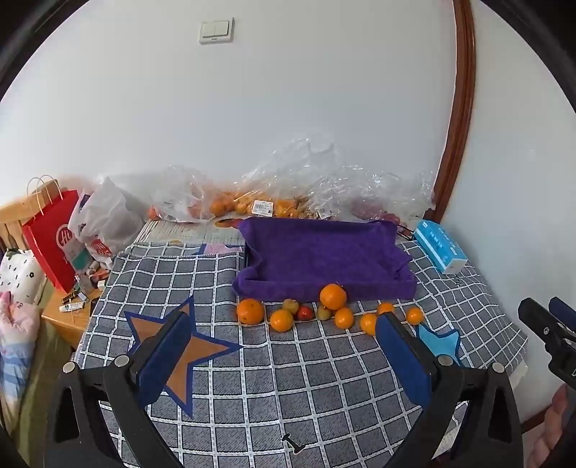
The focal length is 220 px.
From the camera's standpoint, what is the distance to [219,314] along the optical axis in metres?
0.324

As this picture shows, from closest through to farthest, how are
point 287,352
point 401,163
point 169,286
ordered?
point 287,352
point 169,286
point 401,163

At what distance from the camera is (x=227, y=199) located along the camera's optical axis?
579 mm

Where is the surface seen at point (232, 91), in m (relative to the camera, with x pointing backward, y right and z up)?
(-0.457, -0.133, 0.414)

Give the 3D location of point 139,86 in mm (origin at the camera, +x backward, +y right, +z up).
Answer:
(-388, -403, 459)

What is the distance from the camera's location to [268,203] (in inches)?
21.88

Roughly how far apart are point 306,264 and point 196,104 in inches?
19.73

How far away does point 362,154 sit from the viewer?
598 millimetres

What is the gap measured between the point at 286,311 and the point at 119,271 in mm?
346

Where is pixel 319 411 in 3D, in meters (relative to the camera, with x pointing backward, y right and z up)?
(-0.219, 0.044, -0.199)

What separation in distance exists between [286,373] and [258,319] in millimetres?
90

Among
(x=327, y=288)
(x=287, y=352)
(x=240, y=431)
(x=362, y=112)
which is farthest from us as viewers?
(x=362, y=112)

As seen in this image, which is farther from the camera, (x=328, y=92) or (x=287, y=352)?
(x=328, y=92)

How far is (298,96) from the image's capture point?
48.4cm

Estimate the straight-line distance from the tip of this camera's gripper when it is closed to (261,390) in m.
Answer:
0.178

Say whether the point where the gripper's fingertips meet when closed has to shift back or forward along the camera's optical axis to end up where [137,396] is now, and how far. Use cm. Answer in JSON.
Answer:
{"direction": "back", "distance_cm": 8.1}

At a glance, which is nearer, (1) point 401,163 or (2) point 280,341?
(2) point 280,341

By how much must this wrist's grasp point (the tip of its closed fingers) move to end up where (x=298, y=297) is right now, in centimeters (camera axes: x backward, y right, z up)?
(-22.6, 2.6, -4.3)

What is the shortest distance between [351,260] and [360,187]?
0.636ft

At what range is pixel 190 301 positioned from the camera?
33.8cm

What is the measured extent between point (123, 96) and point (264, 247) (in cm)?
61.3

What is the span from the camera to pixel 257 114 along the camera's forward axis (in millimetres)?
506

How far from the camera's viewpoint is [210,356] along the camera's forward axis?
0.872ft

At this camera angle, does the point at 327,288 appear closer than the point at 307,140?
Yes

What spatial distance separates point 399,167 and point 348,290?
1.687 feet

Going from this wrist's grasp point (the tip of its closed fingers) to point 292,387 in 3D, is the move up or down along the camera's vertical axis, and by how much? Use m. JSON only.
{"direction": "down", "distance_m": 0.140}

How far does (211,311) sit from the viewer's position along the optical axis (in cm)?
32.7
